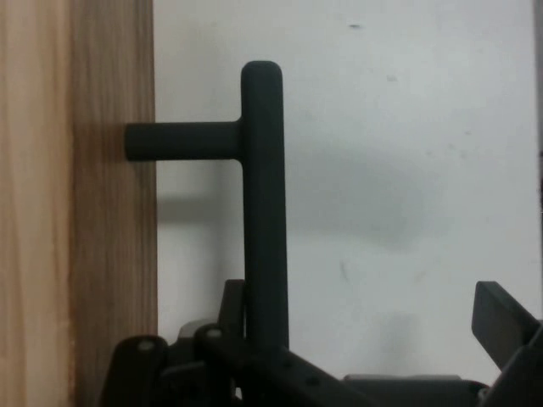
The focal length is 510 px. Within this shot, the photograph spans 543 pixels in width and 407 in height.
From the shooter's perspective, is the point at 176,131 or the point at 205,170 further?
the point at 205,170

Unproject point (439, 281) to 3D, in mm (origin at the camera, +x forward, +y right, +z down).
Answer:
(256, 83, 39)

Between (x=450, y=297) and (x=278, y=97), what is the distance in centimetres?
15.2

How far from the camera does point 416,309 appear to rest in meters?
0.26

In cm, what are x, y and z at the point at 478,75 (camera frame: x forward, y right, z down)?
(26.1, 10.4, -6.4)

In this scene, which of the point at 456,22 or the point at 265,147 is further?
the point at 456,22

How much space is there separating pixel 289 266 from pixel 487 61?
0.472ft

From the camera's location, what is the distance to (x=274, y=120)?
157 millimetres

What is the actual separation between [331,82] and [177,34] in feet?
0.27

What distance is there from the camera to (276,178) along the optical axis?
0.515 ft

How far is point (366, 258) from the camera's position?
25.7 cm

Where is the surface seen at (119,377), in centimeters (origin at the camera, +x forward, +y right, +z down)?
(10.9, -3.2, 3.7)

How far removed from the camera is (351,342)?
0.835ft

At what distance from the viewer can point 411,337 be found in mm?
255

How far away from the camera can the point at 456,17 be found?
262mm

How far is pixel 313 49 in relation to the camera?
261 mm

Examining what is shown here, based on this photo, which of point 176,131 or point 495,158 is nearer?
point 176,131

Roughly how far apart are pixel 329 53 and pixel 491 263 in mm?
133

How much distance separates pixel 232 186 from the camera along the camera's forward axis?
0.26m

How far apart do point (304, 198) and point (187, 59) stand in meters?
0.09

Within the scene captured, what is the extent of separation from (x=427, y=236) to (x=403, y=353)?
59 mm
